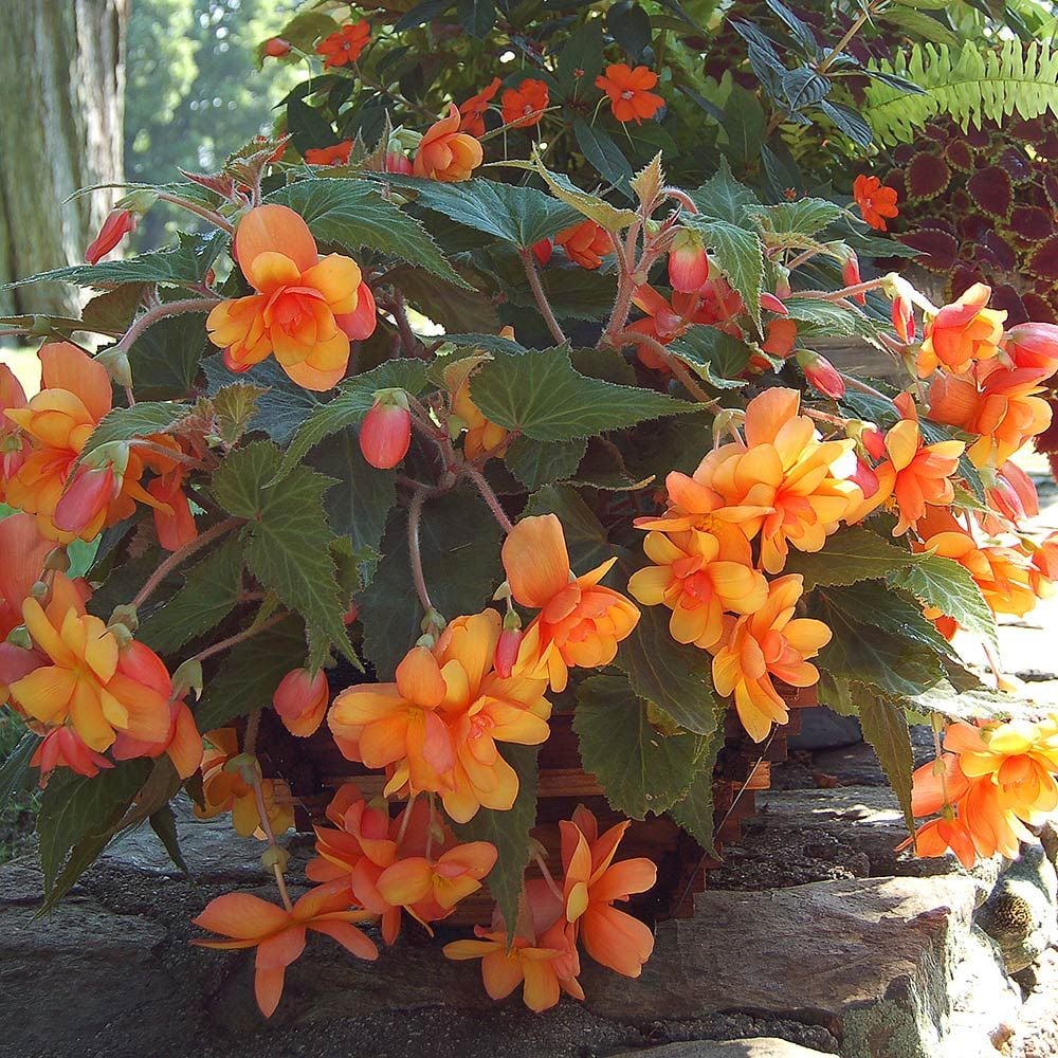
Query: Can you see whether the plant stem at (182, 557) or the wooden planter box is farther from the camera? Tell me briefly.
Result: It's the wooden planter box.
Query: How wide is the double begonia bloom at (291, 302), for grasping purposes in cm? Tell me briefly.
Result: About 7.4 centimeters, judging by the image.
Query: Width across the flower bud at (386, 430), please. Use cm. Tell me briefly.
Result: 2.3 centimeters
